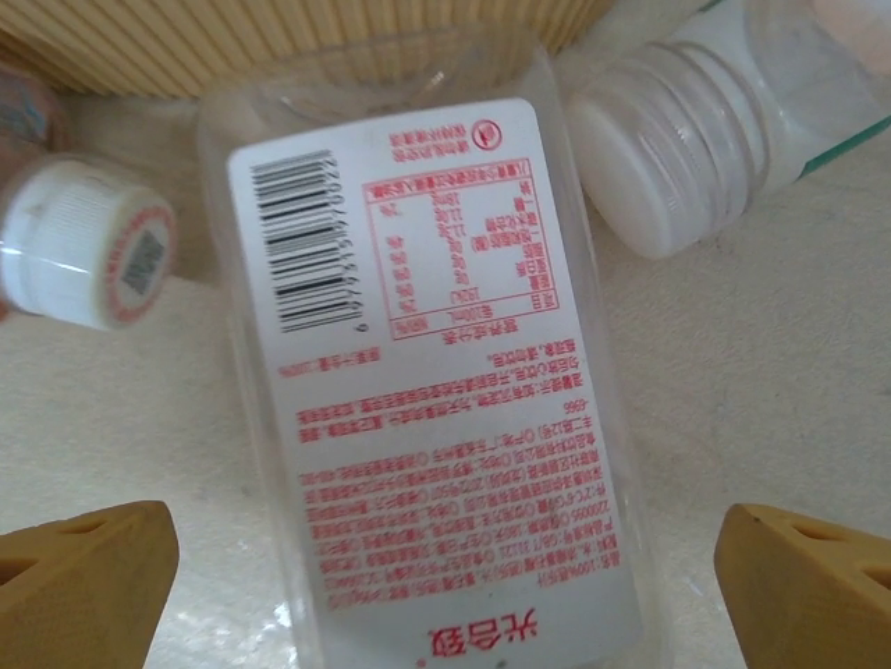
Q1. With y growing downward, would a filter keeping objects whose y is greater than the y of the barcode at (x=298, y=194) keep the white-labelled bottle at (x=766, y=89)? Return JSON.
A1. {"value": "no"}

Q2. From the camera's view, which side of the white-labelled bottle at (x=766, y=89) should you push, right or left, to slide it away from the barcode? Return JSON.
A2. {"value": "left"}

Q3. If a divider were set up midway between the barcode and the white cap at (x=88, y=233), which compartment would the barcode end up in, from the camera's view: left or right? Return JSON.
A3. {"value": "right"}

Q4. Going left to right through the image, is the white cap at (x=88, y=233) the first of the white cap at (x=88, y=233) and the white-labelled bottle at (x=766, y=89) you would count? Return JSON.
A4. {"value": "yes"}

